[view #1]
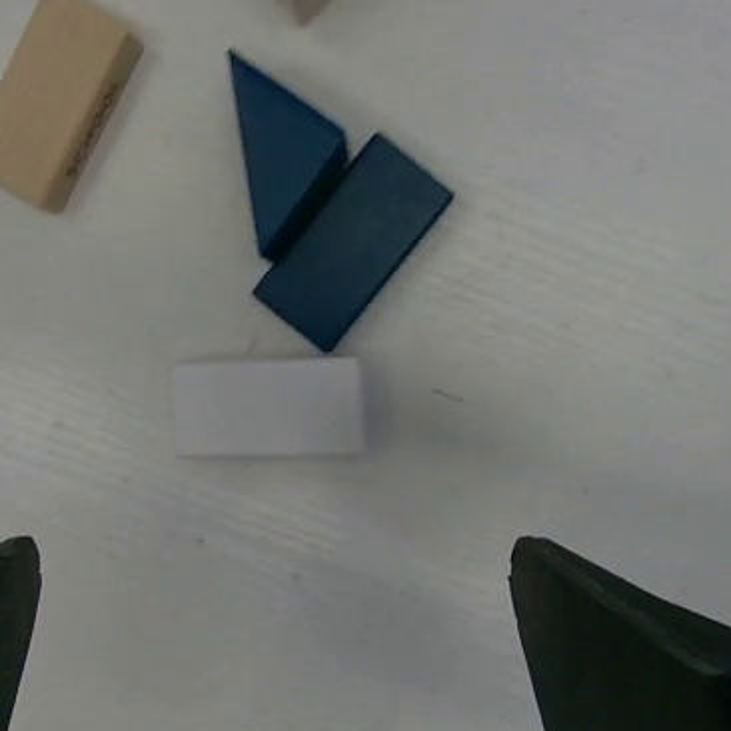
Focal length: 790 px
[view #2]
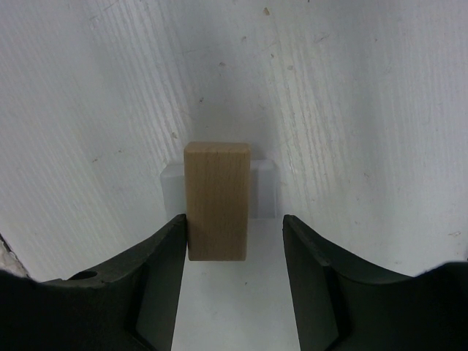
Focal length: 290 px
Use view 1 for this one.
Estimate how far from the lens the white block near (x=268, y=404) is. The camera depth at the white block near (x=268, y=404) is 25.6 cm.
